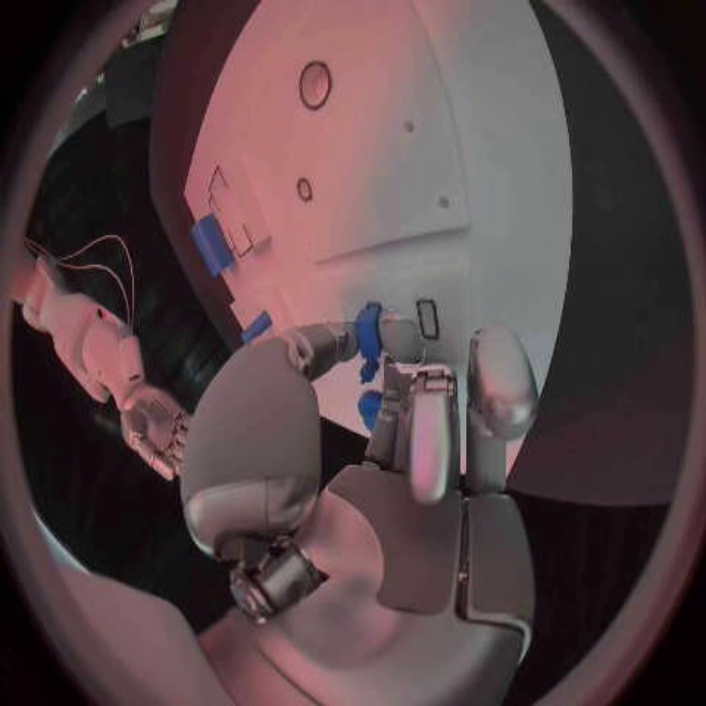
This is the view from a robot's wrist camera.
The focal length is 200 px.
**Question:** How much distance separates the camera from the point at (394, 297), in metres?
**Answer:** 0.111 m

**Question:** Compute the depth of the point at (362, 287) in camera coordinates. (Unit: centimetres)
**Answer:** 12.2 cm

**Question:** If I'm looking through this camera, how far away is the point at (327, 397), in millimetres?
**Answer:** 260 mm

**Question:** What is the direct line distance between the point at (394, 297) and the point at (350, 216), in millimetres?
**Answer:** 43 mm

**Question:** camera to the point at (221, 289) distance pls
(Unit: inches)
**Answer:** 10.9 in

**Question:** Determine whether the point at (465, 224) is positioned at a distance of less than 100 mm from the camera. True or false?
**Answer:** true

